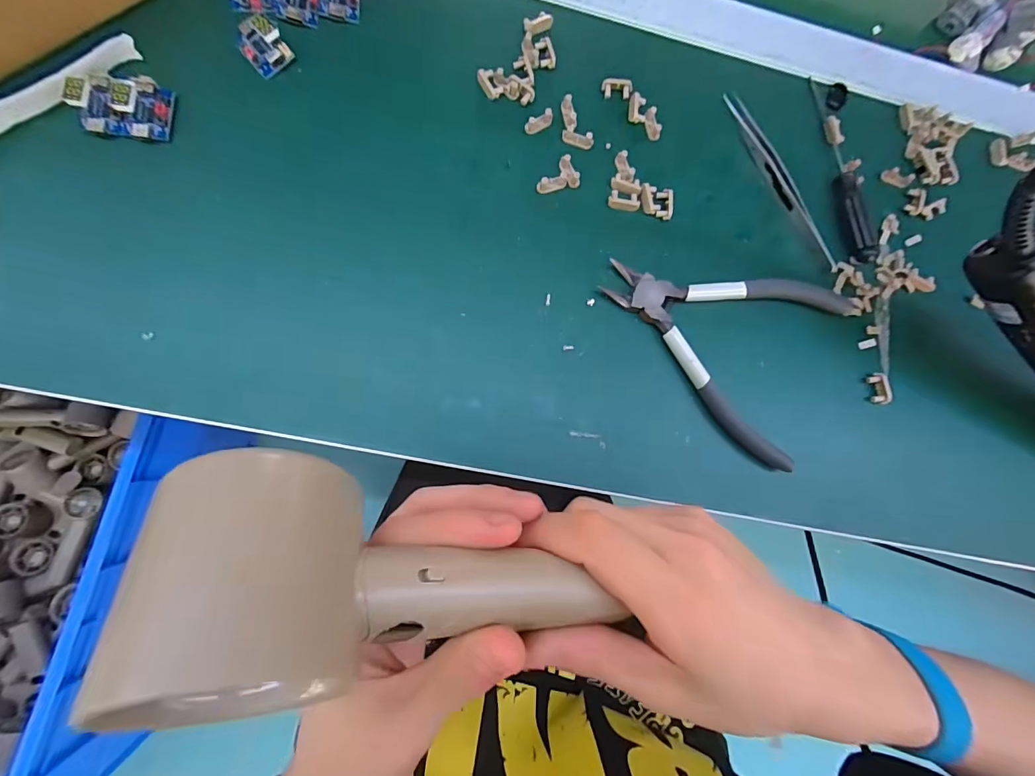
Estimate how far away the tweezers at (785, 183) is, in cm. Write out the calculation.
Edge pixels: (726, 93), (835, 272)
Actual size parallel to the image plane ≈ 13.5 cm
Size in pixels = √((835 - 726)² + (272 - 93)²) = 210 px
Focal length ≈ 450 px
Distance from the camera = focal length × actual size / size in pixels = 450 × 13.5 / 210 = 28.9 cm
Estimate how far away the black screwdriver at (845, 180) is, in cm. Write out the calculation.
Edge pixels: (828, 90), (864, 263)
Actual size parallel to the image plane ≈ 11.5 cm
Size in pixels = √((864 - 828)² + (263 - 90)²) = 177 px
Distance from the camera = focal length × actual size / size in pixels = 450 × 11.5 / 177 = 29.2 cm
